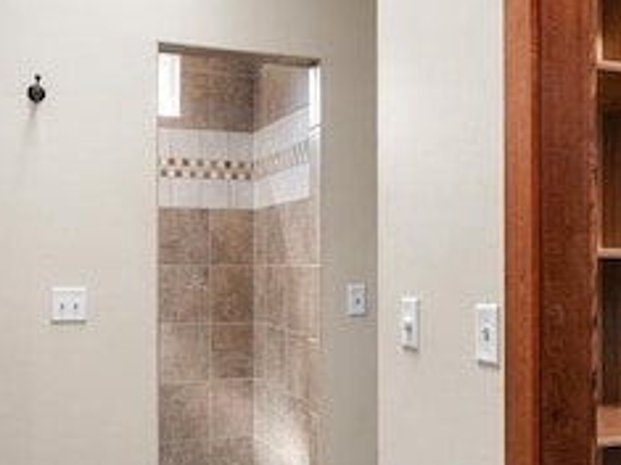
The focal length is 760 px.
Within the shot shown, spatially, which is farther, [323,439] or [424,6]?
[323,439]

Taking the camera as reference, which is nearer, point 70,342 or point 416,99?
point 416,99

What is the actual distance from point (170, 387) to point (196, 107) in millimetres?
1551

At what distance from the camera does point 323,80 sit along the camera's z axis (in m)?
3.14

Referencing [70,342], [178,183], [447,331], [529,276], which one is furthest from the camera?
[178,183]

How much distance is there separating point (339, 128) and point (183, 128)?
4.34ft

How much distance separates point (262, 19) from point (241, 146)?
127cm

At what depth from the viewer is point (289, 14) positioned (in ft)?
10.2

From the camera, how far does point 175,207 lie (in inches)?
163

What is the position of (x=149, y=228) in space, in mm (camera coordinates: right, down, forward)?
(-613, -12, 2848)

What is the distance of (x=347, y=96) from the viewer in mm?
3180

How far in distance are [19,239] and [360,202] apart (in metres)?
1.35

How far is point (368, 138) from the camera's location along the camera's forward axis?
3.20 meters

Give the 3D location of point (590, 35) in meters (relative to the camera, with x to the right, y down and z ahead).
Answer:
(0.52, -0.36, 1.43)

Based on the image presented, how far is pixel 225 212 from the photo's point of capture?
421 centimetres

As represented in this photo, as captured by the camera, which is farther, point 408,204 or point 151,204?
point 151,204

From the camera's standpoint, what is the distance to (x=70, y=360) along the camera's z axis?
2.72 meters

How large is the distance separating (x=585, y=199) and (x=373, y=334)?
5.99 feet

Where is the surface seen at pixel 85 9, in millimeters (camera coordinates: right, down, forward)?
(-829, -816, 2794)

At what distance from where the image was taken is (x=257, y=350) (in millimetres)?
4131

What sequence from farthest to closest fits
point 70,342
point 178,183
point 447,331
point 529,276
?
point 178,183 > point 70,342 > point 447,331 > point 529,276

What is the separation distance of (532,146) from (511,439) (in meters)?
0.55

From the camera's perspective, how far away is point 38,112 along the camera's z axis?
8.89 ft
